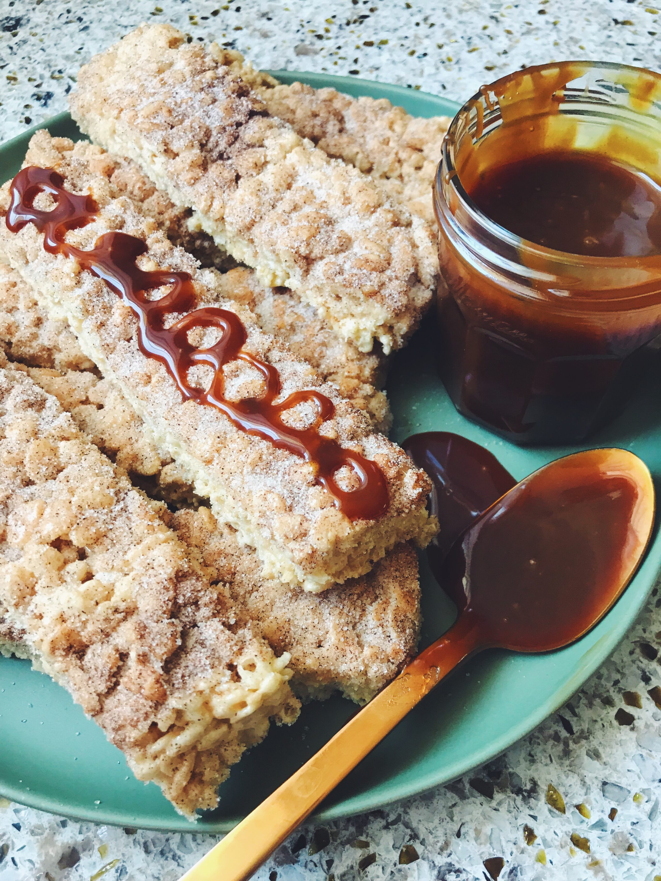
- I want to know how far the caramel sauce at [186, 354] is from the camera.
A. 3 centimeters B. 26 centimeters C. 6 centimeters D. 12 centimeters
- B. 26 centimeters
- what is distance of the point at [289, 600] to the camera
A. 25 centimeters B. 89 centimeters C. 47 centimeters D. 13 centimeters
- A. 25 centimeters
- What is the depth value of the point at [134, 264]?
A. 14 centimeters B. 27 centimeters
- B. 27 centimeters
